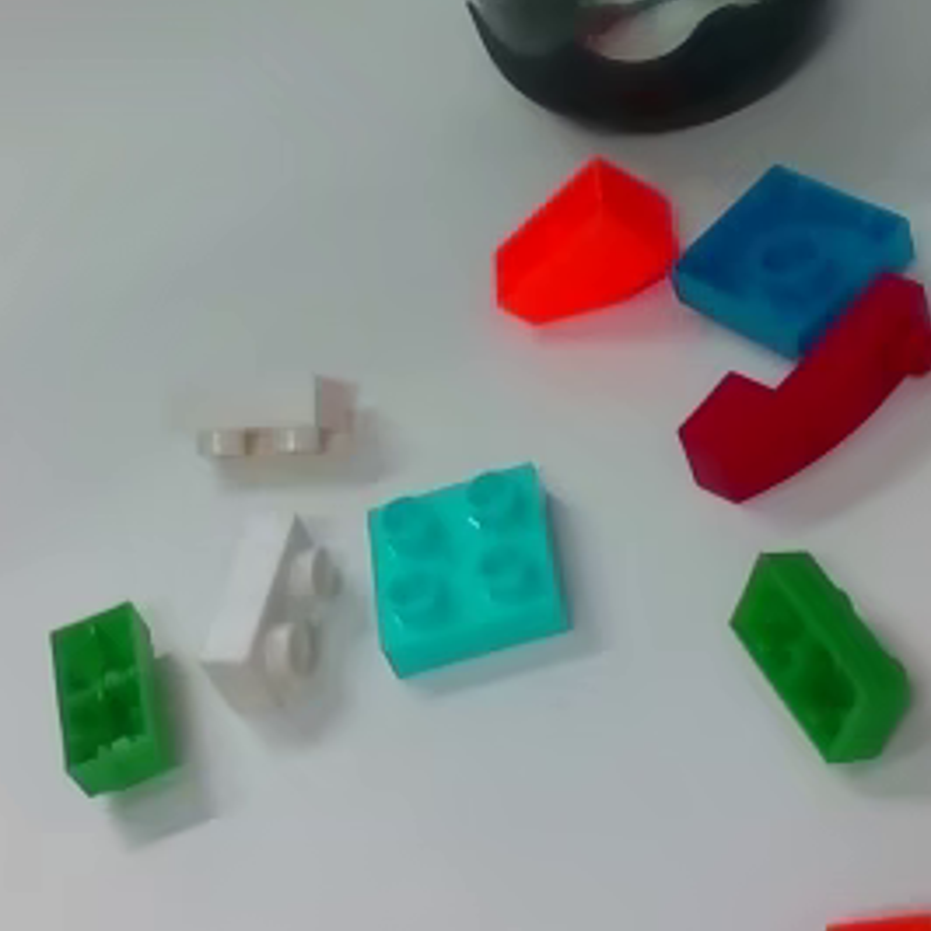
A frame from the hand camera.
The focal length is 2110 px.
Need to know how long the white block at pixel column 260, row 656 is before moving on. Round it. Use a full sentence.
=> At its longest, the white block at pixel column 260, row 656 measures roughly 3 centimeters.
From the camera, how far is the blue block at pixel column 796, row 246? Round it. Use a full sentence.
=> Along the camera's viewing axis, the blue block at pixel column 796, row 246 is 39 centimeters out.
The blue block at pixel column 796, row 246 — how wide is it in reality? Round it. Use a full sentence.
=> In reality, the blue block at pixel column 796, row 246 is 3 centimeters wide.
